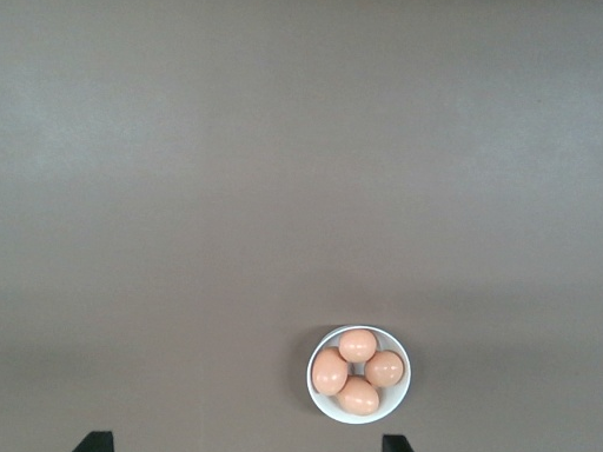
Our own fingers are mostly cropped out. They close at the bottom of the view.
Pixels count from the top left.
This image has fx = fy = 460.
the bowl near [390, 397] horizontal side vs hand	right
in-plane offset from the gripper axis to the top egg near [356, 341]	right: 96 mm / down: 50 mm
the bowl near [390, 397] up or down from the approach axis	down
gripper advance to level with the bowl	364 mm
